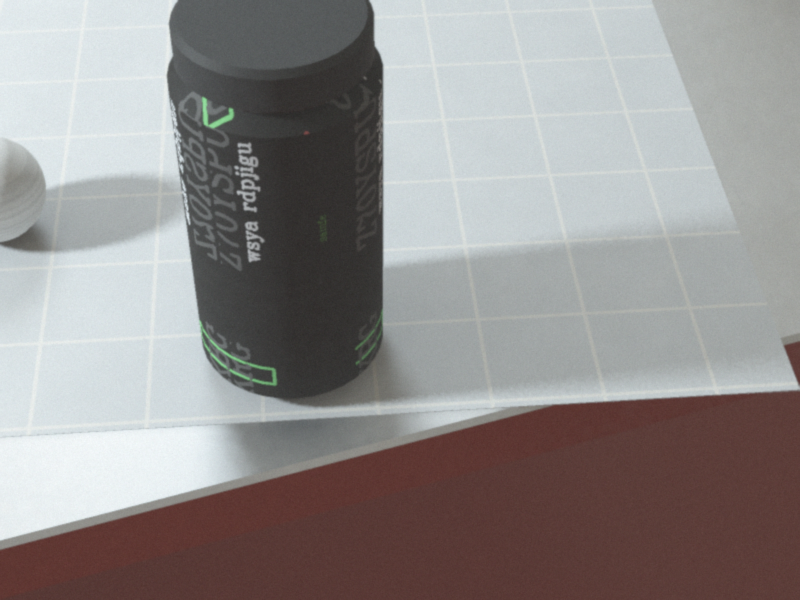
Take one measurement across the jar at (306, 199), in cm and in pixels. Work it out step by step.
Real size ≈ 6.1 cm
Endpoints: (183, 199), (382, 199)
Size in the image = 382 − 183 = 199 px
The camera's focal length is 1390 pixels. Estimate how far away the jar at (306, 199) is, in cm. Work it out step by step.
Distance = focal length × real size ÷ size in the image = 1390 × 6.1 ÷ 199 = 42.6 cm
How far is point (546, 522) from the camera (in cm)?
127.6
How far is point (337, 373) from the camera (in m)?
0.47
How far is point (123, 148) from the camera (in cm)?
57.0
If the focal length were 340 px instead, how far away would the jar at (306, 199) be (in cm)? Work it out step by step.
Distance = focal length × real size ÷ size in the image = 340 × 6.1 ÷ 199 = 10.4 cm
